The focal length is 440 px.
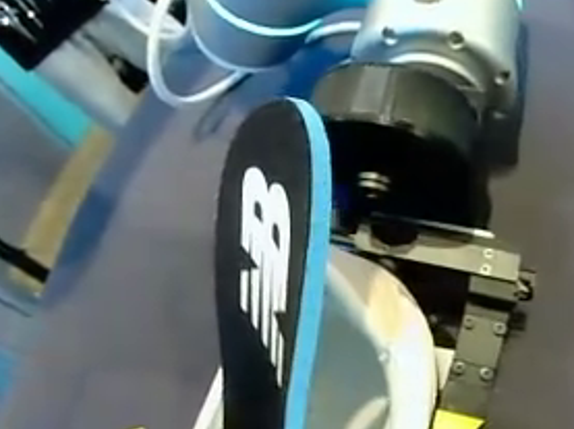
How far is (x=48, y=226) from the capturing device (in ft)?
6.611

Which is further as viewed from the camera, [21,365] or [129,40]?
[129,40]

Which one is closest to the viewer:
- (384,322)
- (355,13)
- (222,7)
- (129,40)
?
(384,322)

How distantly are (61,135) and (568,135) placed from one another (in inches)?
98.22

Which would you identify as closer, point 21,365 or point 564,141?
point 564,141

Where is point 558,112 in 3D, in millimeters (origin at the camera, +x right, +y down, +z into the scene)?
(192, -80, 265)

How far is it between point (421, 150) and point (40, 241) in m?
2.255

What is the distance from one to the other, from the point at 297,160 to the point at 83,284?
0.328m

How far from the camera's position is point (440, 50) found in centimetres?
19.9

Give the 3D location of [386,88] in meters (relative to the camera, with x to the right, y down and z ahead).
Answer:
(0.033, -0.043, 0.141)

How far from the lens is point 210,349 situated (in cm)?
27.4

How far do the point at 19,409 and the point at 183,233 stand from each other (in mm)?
232

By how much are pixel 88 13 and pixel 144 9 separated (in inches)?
6.73

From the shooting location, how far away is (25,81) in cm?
198.8

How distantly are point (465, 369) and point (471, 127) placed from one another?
9.8 centimetres

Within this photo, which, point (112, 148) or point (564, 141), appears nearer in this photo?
point (564, 141)

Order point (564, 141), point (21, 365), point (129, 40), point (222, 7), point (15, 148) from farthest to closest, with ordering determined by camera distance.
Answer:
point (15, 148) → point (129, 40) → point (21, 365) → point (222, 7) → point (564, 141)

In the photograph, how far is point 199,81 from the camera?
0.481 m

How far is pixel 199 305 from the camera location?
0.298 meters

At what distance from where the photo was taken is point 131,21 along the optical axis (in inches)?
45.09

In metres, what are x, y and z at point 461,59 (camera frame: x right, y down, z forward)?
(0.085, -0.081, 0.198)

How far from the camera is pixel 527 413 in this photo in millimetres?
175

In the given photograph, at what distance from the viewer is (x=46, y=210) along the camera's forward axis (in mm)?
2120
